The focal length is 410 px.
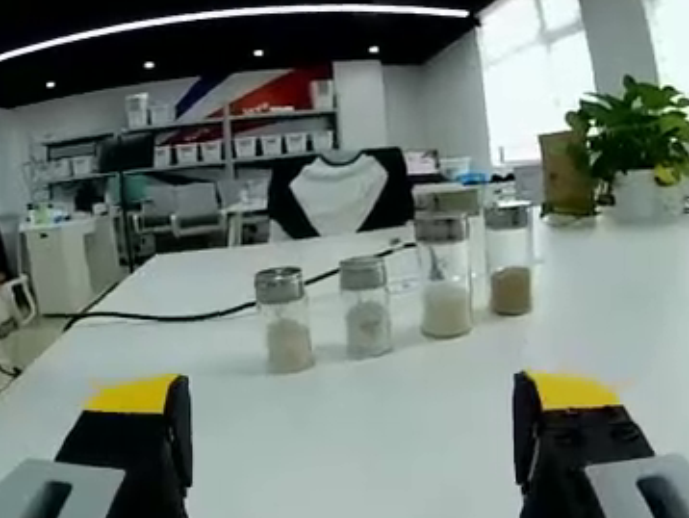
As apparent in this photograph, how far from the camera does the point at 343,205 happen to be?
4.188 ft

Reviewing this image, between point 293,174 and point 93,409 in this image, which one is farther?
point 293,174

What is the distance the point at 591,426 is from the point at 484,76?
4700 mm

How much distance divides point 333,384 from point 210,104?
537.0 cm

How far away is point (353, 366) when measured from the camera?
36.2 cm

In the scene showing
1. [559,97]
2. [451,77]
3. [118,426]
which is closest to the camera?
[118,426]

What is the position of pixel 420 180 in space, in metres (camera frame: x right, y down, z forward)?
(0.658, -0.675, 3.410)

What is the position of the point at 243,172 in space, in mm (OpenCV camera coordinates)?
(-1285, -1072, 4932)

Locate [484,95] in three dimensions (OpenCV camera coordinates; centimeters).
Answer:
(157.5, -180.2, 408.6)

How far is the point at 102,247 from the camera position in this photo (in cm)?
346.9

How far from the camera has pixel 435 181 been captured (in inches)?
134.95

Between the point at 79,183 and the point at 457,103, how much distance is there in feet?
16.519

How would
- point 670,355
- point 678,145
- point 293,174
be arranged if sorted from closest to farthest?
1. point 670,355
2. point 678,145
3. point 293,174

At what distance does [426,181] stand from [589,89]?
162.3cm

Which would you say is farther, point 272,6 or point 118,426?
point 272,6

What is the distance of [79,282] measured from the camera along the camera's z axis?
2883mm

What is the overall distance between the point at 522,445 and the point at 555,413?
0.012 meters

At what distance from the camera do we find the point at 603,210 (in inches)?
41.09

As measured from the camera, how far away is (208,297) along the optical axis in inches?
24.22

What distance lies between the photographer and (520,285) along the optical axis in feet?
1.369

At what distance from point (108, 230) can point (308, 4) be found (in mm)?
3007

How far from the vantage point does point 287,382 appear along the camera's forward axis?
0.338m

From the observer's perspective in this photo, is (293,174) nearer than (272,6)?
Yes
